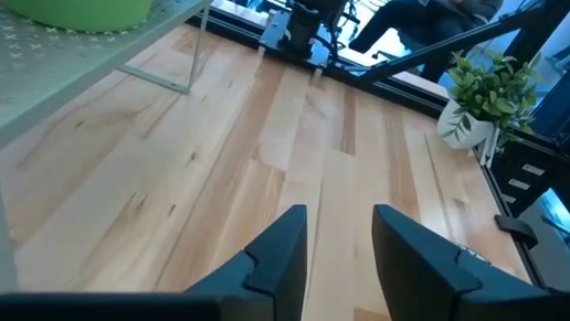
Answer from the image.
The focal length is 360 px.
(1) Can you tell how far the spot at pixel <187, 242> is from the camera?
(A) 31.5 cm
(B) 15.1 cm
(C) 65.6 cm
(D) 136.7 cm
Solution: A
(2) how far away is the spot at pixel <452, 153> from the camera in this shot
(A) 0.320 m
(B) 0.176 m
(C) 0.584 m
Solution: C
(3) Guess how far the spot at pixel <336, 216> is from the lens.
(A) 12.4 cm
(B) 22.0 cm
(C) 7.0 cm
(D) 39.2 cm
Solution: D
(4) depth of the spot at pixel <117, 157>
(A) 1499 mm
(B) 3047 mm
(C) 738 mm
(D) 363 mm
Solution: D
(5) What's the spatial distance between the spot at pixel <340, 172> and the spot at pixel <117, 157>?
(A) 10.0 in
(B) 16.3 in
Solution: A
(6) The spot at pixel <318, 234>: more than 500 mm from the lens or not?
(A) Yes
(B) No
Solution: B
